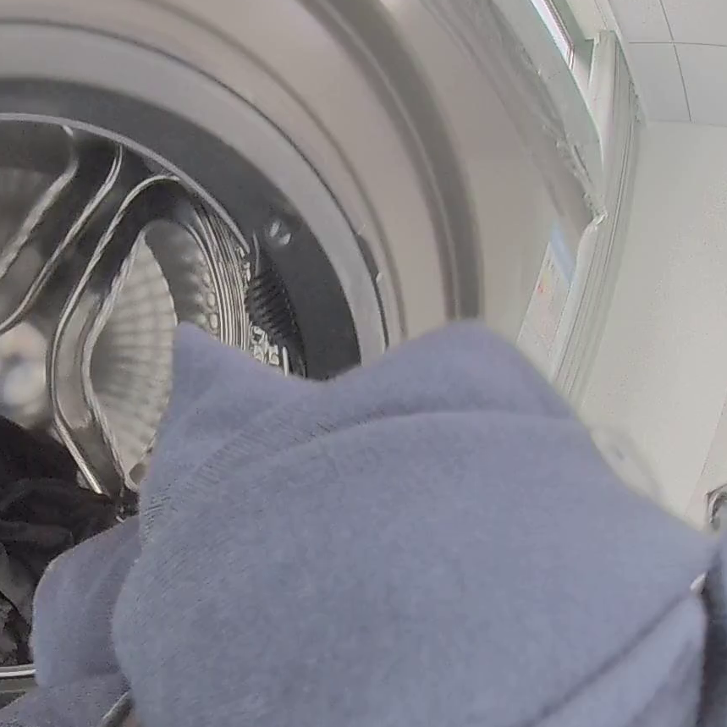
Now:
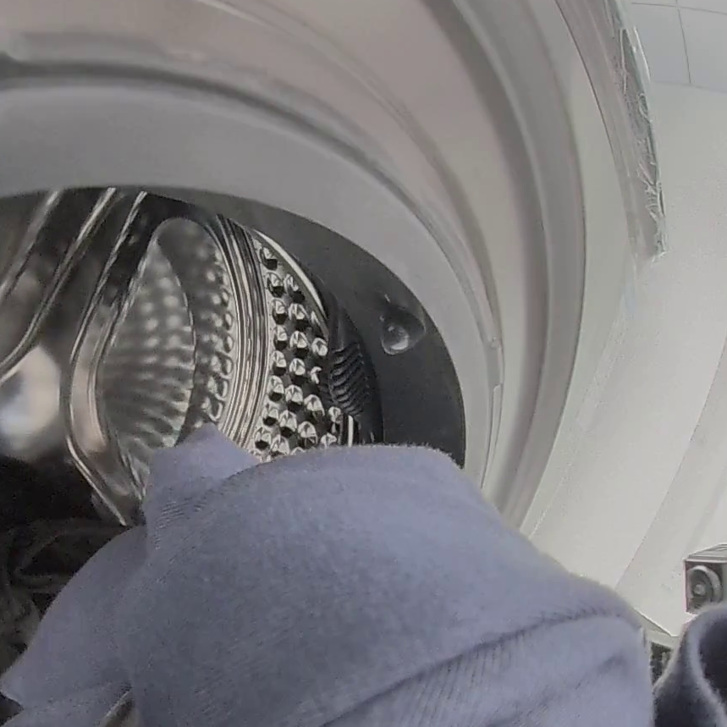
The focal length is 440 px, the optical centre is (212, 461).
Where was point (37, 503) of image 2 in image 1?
[20, 466]
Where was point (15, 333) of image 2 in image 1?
[13, 304]
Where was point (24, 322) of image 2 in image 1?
[21, 295]
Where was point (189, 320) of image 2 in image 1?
[172, 319]
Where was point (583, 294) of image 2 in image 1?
[511, 238]
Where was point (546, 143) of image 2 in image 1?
[429, 85]
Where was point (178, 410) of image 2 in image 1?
[163, 395]
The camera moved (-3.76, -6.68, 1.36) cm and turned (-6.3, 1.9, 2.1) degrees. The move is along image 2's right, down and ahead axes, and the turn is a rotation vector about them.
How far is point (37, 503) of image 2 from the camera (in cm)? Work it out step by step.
Same point in image 1: (20, 466)
Lens distortion: too large to triangulate
Depth: about 37.9 cm
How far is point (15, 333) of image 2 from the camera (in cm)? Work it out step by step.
Same point in image 1: (13, 304)
Lens distortion: too large to triangulate
Depth: about 31.6 cm
